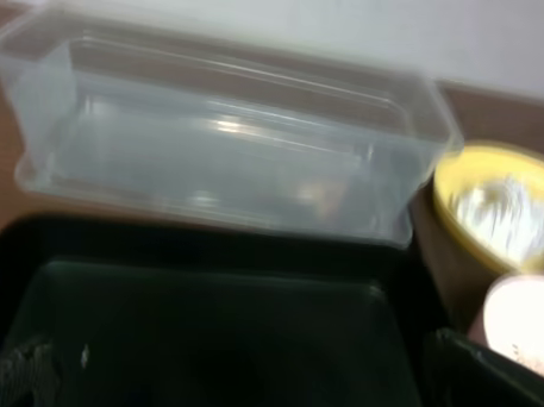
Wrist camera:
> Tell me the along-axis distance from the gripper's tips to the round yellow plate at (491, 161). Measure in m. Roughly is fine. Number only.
0.32
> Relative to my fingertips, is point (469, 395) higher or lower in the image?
lower
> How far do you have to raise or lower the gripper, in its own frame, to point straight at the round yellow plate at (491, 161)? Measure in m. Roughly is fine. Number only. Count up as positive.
-0.05
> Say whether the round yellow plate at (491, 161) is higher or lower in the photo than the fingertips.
higher
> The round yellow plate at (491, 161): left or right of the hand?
right
